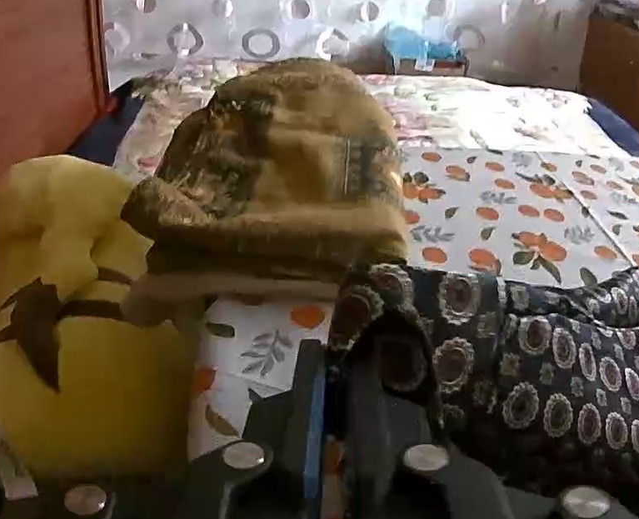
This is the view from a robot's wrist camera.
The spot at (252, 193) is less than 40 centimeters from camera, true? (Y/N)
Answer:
Y
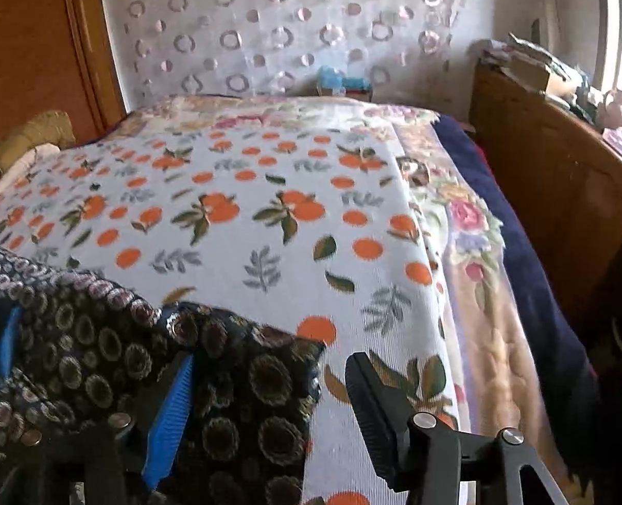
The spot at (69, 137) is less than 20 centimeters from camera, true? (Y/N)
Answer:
N
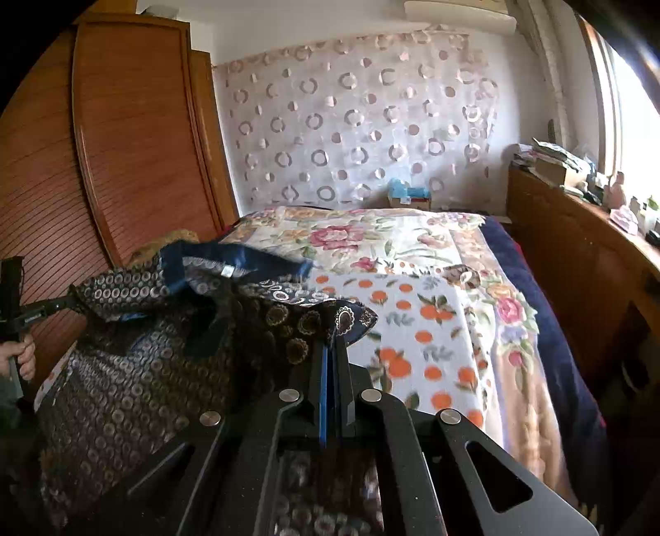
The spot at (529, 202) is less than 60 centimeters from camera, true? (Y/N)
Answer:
N
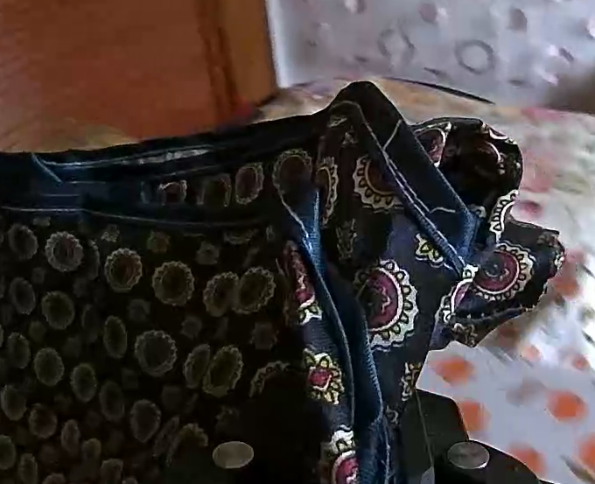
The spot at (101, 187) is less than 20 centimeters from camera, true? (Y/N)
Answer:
Y
